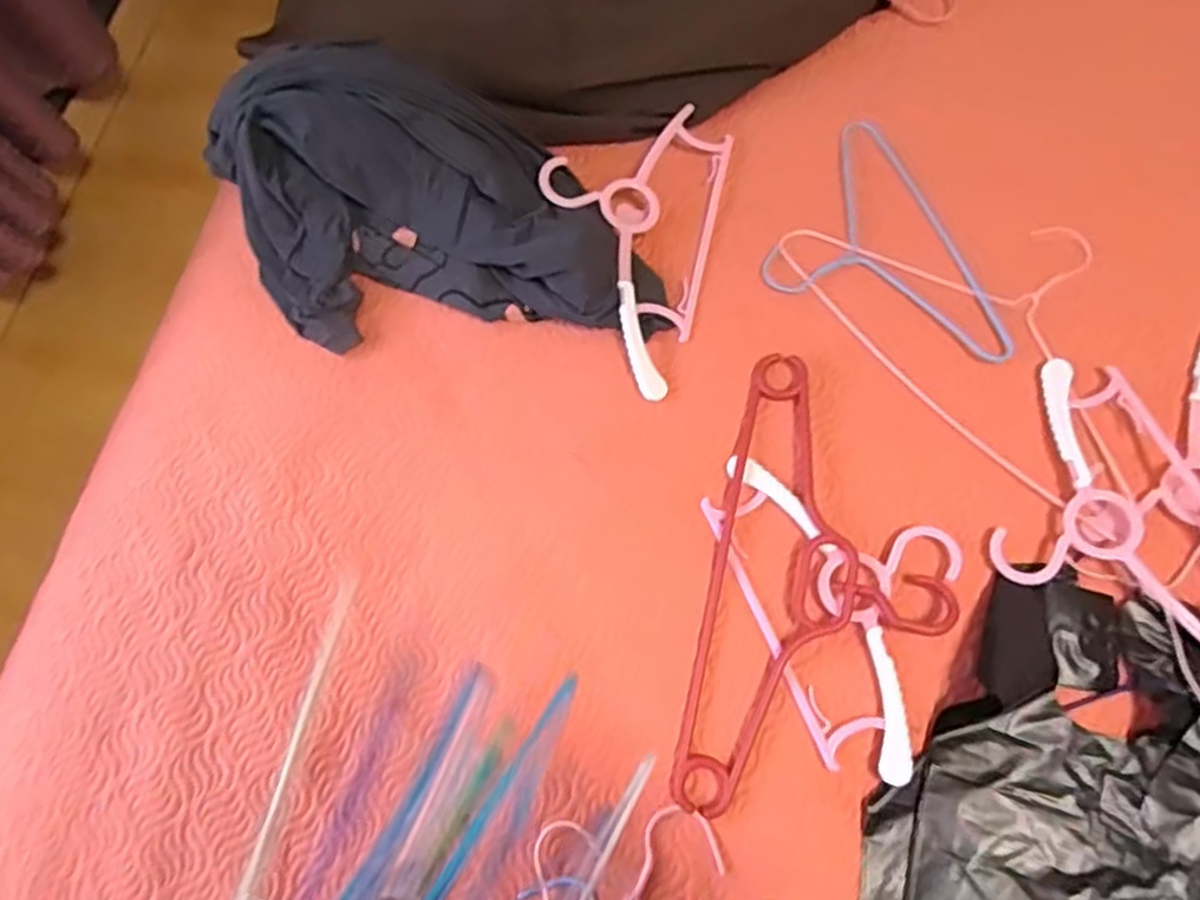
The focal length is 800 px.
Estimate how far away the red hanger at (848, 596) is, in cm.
66.1
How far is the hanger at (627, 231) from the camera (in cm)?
75.7
